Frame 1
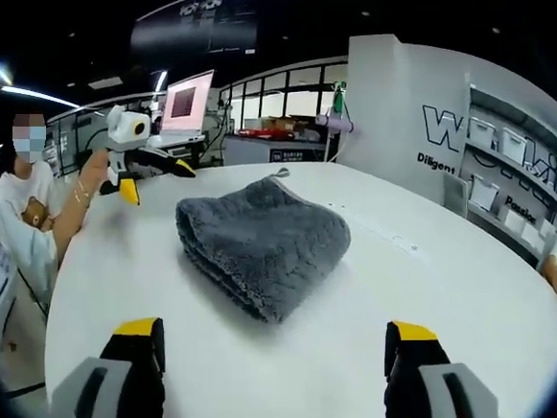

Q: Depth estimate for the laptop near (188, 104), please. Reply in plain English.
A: It's 0.61 m away.
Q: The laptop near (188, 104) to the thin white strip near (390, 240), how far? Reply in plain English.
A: About 0.75 m.
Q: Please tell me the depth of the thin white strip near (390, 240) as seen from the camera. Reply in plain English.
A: The camera is 0.36 m from the thin white strip near (390, 240).
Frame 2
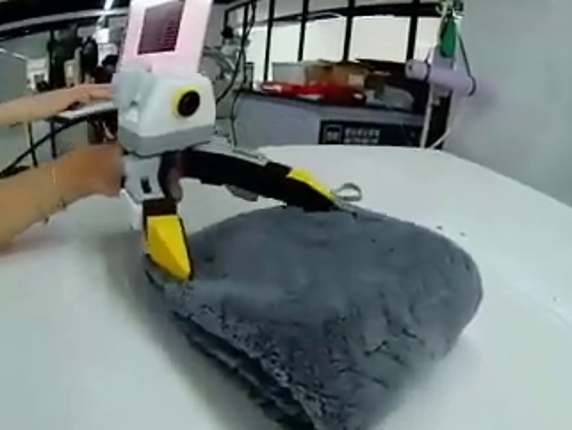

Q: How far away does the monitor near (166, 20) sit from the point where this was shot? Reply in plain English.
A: 0.66 m.
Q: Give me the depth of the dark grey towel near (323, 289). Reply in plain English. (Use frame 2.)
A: Approximately 0.21 m.
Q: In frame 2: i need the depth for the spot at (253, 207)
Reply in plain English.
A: Depth: 0.48 m.
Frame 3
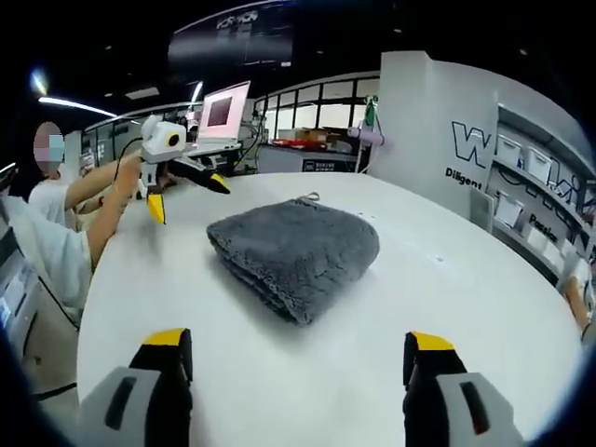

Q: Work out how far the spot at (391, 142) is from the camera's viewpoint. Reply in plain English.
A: I'd say 2.17 m.
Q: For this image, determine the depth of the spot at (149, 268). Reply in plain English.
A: Its depth is about 0.23 m.
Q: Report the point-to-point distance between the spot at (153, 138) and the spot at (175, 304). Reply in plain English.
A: About 0.27 m, straight-line.
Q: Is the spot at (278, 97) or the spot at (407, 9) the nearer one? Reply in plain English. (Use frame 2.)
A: Looks like the spot at (278, 97).
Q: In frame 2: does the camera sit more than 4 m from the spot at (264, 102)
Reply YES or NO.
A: NO
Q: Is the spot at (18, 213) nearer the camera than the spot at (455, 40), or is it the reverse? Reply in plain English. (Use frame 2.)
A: the spot at (18, 213)
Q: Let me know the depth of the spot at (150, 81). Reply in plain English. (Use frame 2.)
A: That's 0.27 m.
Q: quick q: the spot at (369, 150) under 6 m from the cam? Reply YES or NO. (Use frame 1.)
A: YES
